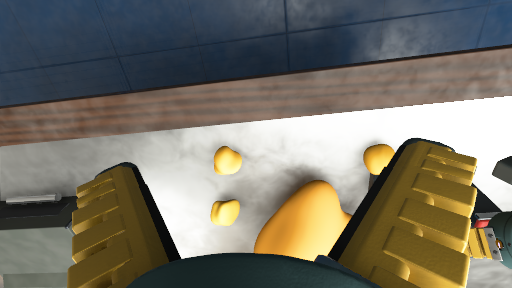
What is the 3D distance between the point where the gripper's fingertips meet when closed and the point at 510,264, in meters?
0.359

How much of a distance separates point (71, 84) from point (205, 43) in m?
0.741

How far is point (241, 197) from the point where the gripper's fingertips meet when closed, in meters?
0.482

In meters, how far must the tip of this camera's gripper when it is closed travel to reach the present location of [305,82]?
0.333

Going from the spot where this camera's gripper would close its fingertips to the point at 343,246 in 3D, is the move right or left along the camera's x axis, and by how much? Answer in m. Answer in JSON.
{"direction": "right", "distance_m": 0.019}

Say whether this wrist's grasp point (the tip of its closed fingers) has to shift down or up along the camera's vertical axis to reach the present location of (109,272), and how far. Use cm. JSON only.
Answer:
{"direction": "down", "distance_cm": 1.7}

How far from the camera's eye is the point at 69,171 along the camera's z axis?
1.890 feet

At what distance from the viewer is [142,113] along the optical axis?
1.529ft

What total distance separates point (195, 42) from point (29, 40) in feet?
2.594

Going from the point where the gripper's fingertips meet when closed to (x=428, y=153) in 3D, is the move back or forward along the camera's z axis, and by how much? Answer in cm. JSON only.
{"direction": "back", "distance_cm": 2.9}

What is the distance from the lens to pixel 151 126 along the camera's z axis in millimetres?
479

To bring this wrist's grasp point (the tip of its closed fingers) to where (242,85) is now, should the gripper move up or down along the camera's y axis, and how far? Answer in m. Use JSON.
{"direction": "up", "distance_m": 0.115}

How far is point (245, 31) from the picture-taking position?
1.103m

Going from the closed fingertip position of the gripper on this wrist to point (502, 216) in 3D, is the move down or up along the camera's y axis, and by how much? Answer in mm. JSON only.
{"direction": "down", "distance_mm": 72}

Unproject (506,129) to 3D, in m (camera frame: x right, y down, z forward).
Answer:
(0.459, -0.027, 0.460)

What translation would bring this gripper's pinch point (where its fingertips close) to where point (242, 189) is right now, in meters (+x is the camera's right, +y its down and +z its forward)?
(-0.035, 0.088, 0.456)

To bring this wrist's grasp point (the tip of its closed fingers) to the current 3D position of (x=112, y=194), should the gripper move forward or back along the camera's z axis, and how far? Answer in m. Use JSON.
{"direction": "back", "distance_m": 0.024}

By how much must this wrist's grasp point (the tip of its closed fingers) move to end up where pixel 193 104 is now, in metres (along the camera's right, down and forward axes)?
(-0.116, -0.087, 0.333)

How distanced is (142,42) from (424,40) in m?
1.248

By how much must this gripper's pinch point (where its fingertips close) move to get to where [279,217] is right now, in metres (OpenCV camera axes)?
(0.043, 0.132, 0.387)
